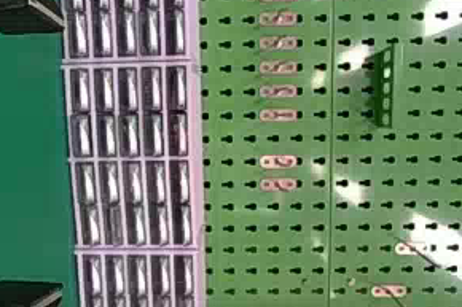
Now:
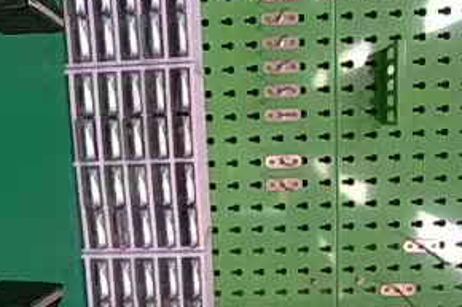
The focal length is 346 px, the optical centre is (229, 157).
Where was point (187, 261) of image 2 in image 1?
[179, 259]
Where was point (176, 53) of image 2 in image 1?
[173, 51]
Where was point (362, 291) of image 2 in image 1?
[353, 292]
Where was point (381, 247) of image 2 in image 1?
[373, 248]
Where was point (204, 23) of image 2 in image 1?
[202, 21]
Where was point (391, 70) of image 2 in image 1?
[387, 73]
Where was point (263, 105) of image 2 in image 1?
[259, 105]
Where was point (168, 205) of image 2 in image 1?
[161, 203]
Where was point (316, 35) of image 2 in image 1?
[314, 36]
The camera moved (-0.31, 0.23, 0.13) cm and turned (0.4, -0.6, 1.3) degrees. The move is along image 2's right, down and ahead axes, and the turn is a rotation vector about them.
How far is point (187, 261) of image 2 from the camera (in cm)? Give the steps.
In image 1: (179, 259)
Lens distortion: small
With the camera's turn undone = (179, 259) rotated by (-0.4, 0.6, -1.3) degrees = (185, 263)
Shift in x = 185 - 187 = -2 px, too small to triangulate
Depth by eye ≈ 61.6 cm
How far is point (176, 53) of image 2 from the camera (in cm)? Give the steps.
In image 1: (173, 51)
Lens distortion: small
With the camera's turn undone = (173, 51) rotated by (-0.4, 0.6, -1.3) degrees = (174, 55)
Shift in x = 174 - 176 = -2 px, too small to triangulate
Depth by eye ≈ 57.9 cm
